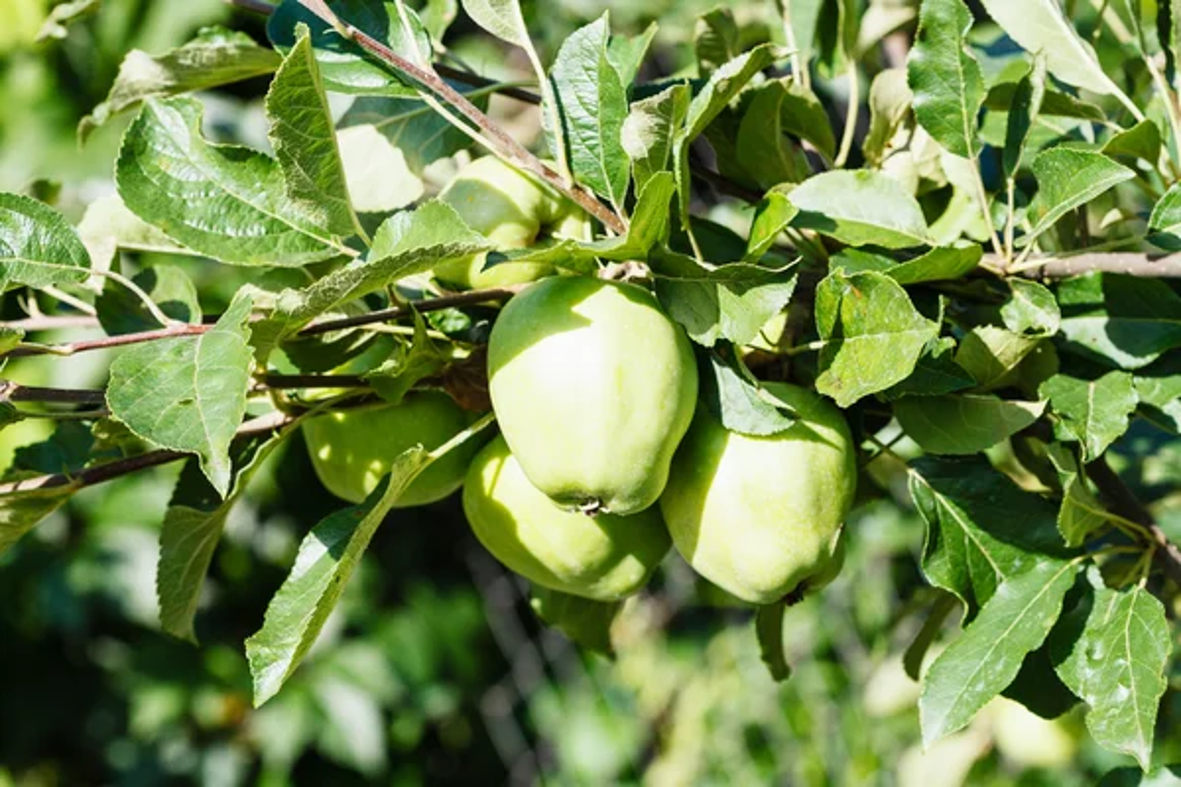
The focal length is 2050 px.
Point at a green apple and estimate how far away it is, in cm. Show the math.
Position in the image: (591, 390)
Opposite edges: (556, 276), (628, 512)
Size in the image = sqrt((628 - 556)**2 + (512 - 276)**2) = 247 px
Physical size ~ 7.7 cm
Depth = focal length * physical size / size in the image = 2050 * 7.7 / 247 = 63.9 cm
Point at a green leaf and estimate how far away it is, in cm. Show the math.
Position in the image: (321, 579)
Opposite edges: (254, 705), (414, 447)
Size in the image = sqrt((414 - 254)**2 + (705 - 447)**2) = 304 px
Physical size ~ 9.3 cm
Depth = focal length * physical size / size in the image = 2050 * 9.3 / 304 = 62.7 cm
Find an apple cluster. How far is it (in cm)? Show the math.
Position in the image: (605, 433)
Opposite edges: (435, 272), (841, 555)
Size in the image = sqrt((841 - 435)**2 + (555 - 272)**2) = 495 px
Physical size ~ 16.2 cm
Depth = focal length * physical size / size in the image = 2050 * 16.2 / 495 = 67.1 cm
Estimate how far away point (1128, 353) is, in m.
0.687
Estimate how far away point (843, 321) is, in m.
0.642
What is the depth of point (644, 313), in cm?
64.3
